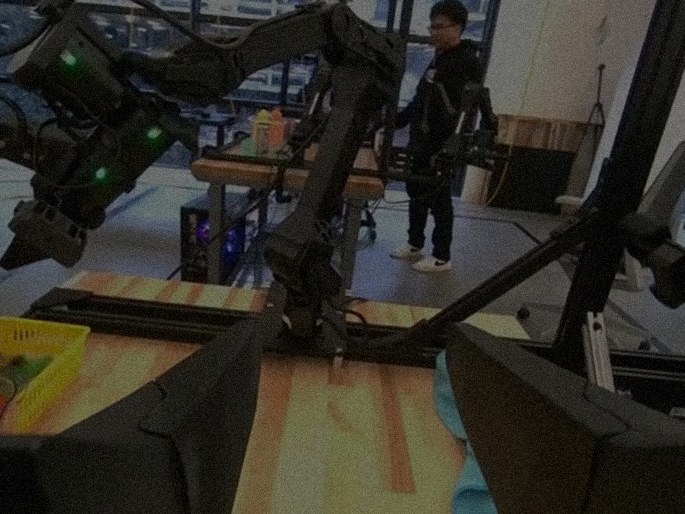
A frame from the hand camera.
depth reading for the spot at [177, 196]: 4.3 m.
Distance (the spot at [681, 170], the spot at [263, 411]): 2.2 m.
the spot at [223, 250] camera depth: 2.0 m.
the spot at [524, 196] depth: 4.6 m.
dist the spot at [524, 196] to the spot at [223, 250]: 3.5 m.
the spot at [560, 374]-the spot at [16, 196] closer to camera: The spot at [560, 374].
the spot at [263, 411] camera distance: 0.5 m.
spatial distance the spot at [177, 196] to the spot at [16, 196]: 1.3 m.
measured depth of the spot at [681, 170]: 2.0 m.
